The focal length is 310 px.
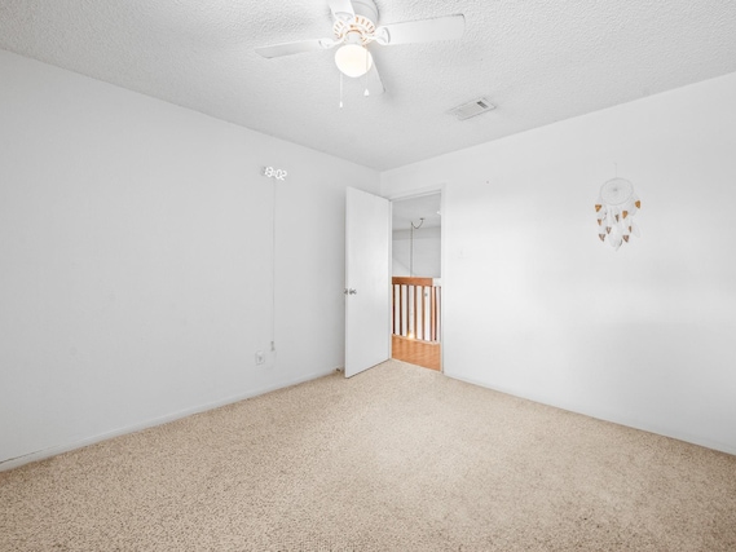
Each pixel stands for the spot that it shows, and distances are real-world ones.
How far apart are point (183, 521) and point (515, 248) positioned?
299cm

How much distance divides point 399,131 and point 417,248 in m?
5.32

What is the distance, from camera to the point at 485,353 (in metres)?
3.10

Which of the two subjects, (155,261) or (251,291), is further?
(251,291)

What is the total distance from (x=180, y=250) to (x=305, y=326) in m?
1.36

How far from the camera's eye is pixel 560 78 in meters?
2.01

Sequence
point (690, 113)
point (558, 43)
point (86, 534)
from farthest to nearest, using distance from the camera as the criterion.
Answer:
1. point (690, 113)
2. point (558, 43)
3. point (86, 534)

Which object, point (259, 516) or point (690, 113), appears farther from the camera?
point (690, 113)

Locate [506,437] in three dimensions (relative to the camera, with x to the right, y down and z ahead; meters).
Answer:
(0.98, 1.14, 2.17)

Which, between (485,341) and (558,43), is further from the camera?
(485,341)

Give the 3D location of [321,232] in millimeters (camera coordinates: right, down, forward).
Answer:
(-498, -479, 3430)

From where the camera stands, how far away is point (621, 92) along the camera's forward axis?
2150mm

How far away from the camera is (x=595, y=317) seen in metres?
2.42

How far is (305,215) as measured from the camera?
10.8 feet

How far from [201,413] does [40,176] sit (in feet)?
6.39

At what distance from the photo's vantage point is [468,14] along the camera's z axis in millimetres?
1529

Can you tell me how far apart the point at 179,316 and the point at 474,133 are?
9.87ft

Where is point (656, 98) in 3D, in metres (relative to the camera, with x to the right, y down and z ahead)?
(2.06, -1.26, 2.15)

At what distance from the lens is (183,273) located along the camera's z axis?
8.32ft

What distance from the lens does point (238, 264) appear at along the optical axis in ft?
9.28

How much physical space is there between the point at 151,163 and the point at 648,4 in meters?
3.11

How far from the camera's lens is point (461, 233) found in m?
3.27

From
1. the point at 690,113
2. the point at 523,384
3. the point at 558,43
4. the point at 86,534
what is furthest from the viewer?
the point at 523,384
